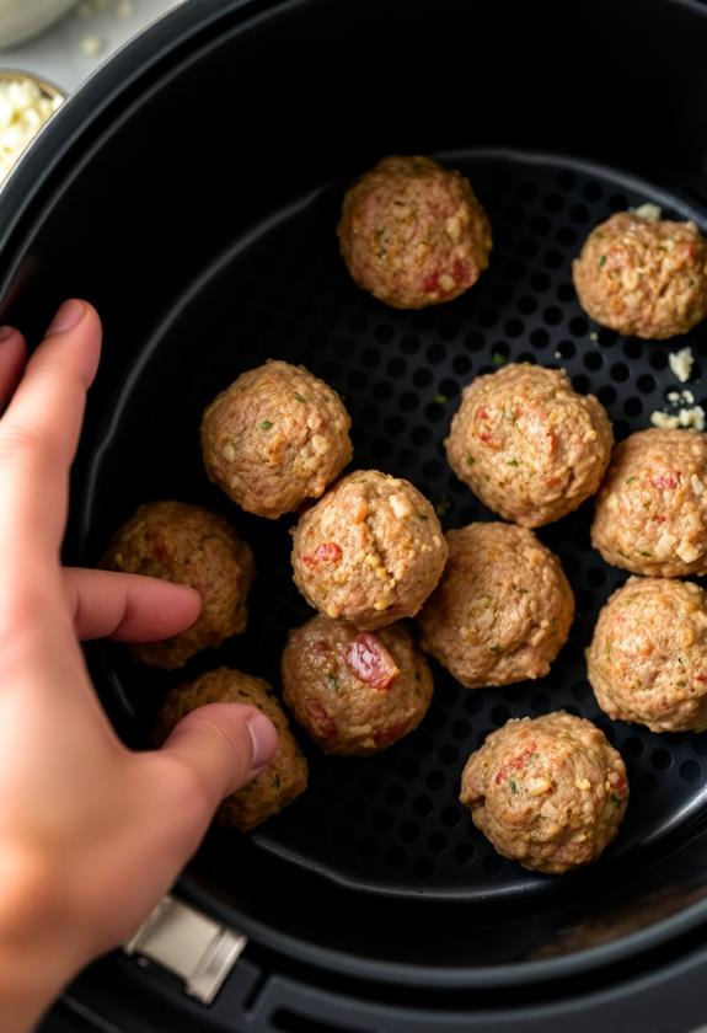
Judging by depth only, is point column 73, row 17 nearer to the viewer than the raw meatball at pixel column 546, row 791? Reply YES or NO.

NO

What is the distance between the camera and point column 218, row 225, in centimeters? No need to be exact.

Depth: 47 centimeters.

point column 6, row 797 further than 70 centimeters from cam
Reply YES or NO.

NO

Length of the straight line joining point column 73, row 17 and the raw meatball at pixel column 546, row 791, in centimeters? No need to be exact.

Close to 26 centimeters.

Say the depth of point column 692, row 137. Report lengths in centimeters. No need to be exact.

The depth is 46 centimeters.

